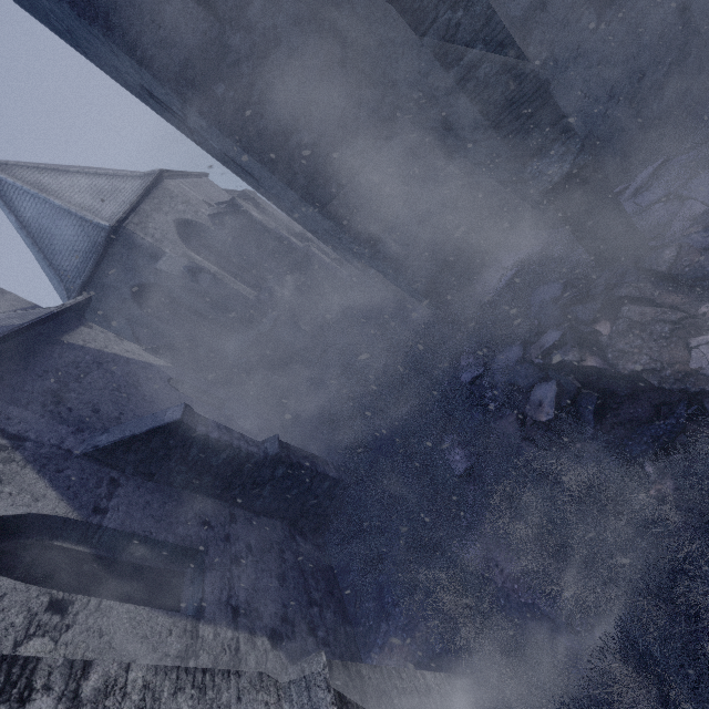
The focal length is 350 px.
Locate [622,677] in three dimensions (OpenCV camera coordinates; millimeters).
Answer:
(2305, 2783, 3055)

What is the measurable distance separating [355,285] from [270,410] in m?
5.71

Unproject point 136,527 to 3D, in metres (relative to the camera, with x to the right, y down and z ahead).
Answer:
(-3.19, 2.54, 5.19)

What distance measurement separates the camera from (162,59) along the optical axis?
550cm

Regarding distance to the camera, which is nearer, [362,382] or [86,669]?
[86,669]

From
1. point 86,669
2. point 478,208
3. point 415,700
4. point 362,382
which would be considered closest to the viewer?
point 86,669

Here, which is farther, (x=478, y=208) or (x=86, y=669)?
(x=478, y=208)

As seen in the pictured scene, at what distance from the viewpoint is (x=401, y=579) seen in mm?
5438

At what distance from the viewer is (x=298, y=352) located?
1372 cm

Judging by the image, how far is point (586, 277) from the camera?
5.25 meters

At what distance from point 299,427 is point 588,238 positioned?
370 inches

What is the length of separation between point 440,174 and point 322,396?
7.16 metres

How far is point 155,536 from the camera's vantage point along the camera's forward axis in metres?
5.25

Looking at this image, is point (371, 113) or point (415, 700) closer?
point (415, 700)

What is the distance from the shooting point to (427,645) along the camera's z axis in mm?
4887

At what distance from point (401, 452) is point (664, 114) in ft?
23.5

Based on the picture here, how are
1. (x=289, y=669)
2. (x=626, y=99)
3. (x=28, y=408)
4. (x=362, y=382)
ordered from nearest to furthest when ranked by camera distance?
(x=289, y=669)
(x=626, y=99)
(x=28, y=408)
(x=362, y=382)

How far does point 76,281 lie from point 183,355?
3776 millimetres

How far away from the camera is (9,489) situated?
15.0ft

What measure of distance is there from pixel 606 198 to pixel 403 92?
3.91 meters

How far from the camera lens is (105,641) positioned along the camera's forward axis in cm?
377

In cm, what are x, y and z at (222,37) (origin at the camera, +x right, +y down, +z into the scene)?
(-210, -504, 563)

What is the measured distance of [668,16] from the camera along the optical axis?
525 cm
